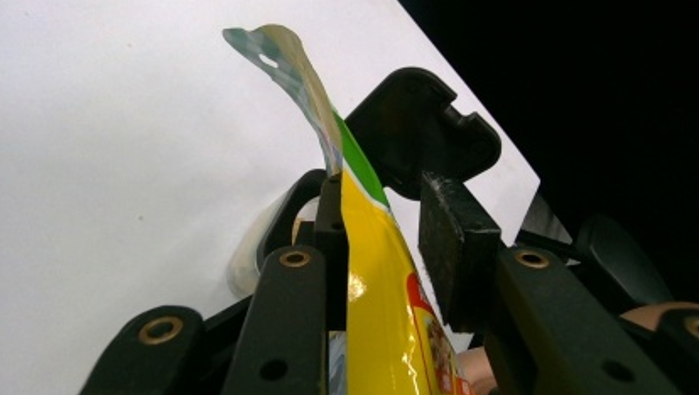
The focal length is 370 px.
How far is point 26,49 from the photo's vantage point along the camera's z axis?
22.9 centimetres

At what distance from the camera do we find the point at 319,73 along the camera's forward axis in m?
0.35

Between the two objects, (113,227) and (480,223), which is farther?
(113,227)

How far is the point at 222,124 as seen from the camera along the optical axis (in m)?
0.28

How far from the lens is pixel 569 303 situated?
0.06m

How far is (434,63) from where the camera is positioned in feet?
1.47

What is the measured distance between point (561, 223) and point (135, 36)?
1518mm

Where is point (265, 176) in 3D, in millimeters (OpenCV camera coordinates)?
(-65, -17, 287)

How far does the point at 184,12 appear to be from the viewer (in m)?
0.29

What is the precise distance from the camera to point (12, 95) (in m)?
0.22

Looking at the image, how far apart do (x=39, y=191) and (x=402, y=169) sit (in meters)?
0.21

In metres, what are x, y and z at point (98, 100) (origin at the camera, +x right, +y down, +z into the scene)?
(-0.166, -0.065, 0.241)

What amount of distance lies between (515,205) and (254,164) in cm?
31.9

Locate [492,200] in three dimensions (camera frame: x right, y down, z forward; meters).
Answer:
(0.165, 0.003, 0.420)

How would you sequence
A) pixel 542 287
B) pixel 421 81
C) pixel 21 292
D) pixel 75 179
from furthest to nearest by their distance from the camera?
1. pixel 75 179
2. pixel 21 292
3. pixel 421 81
4. pixel 542 287

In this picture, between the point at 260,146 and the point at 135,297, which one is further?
the point at 260,146

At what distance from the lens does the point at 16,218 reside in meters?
0.20

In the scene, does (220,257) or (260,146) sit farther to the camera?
(260,146)

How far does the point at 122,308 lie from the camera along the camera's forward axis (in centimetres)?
21.3

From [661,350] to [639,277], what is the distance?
0.42 m

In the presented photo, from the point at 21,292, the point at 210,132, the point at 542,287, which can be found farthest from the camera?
the point at 210,132

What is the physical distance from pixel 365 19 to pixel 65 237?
1.141ft
